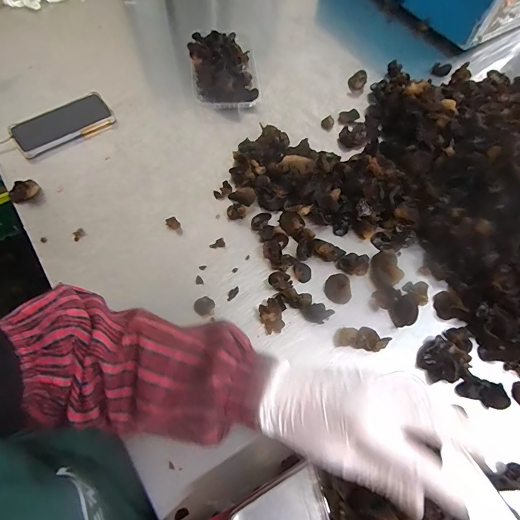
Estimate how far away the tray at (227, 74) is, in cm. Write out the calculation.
Endpoints: (223, 32), (223, 108)
Real size ≈ 15.0 cm
Apparent size = 108 − 32 = 76 px
Focal length ≈ 350 px
Depth = focal length × real size ÷ apparent size = 350 × 15.0 ÷ 76 = 69.1 cm
